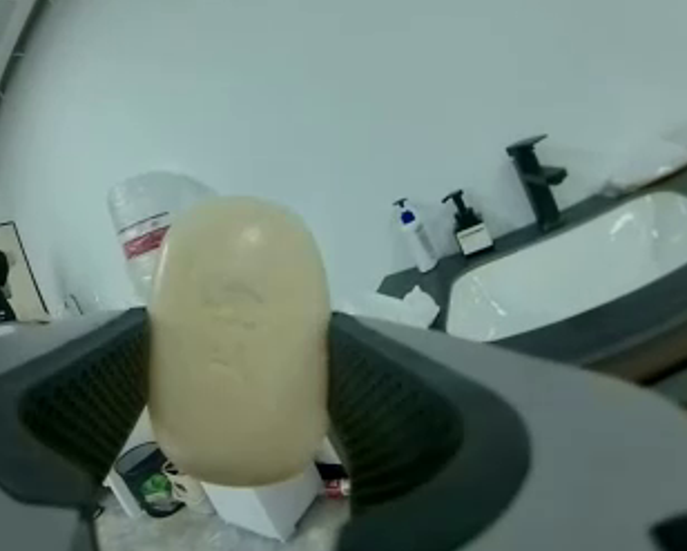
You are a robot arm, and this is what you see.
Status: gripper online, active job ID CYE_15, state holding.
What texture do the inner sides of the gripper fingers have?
They have a ridged, grid-like texture.
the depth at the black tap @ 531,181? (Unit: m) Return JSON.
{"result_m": 0.676}
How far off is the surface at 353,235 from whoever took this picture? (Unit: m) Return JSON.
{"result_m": 0.928}
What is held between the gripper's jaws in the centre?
It is a pale yellow bar that looks like soap.
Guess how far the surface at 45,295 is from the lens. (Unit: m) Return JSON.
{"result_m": 1.985}
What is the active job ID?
The active job ID is CYE_15.
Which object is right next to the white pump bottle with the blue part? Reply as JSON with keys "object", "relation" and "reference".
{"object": "black pump bottle with a white label", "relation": "next to", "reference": "white pump bottle with the blue part"}
